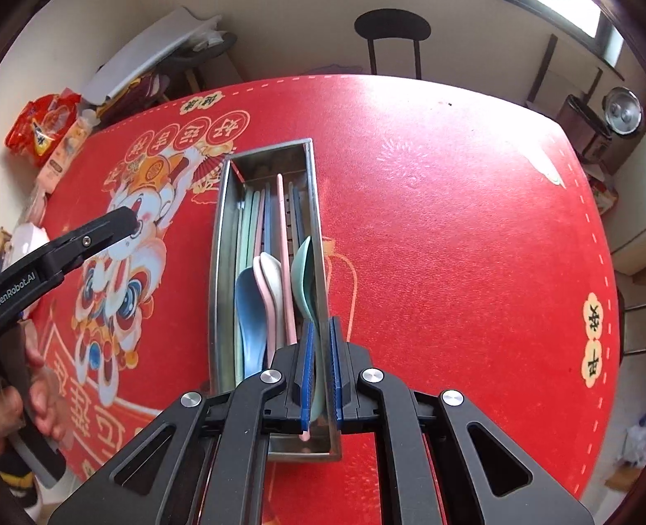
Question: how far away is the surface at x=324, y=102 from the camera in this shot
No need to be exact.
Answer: 323 mm.

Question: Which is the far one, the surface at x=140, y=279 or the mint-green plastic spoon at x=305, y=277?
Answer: The surface at x=140, y=279.

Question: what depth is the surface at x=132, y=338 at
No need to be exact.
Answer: 230 mm.

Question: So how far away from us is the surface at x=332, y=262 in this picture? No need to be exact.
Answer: 234 mm.

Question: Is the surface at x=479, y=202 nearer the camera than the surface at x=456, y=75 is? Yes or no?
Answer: Yes.

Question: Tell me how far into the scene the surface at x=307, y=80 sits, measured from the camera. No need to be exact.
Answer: 353 mm.

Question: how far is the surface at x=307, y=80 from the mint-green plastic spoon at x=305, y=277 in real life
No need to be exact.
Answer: 360 mm.

